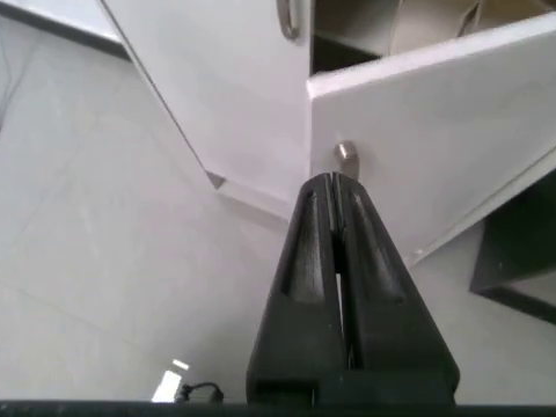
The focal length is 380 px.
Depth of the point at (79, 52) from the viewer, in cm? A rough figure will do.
Approx. 120 centimetres.
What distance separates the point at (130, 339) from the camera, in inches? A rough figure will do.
Approx. 40 inches.
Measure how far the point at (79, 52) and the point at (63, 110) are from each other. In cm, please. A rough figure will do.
Approx. 19 centimetres.
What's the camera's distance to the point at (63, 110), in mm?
Approx. 1174 millimetres.
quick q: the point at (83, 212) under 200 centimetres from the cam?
Yes.
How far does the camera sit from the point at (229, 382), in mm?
Approx. 951 millimetres.
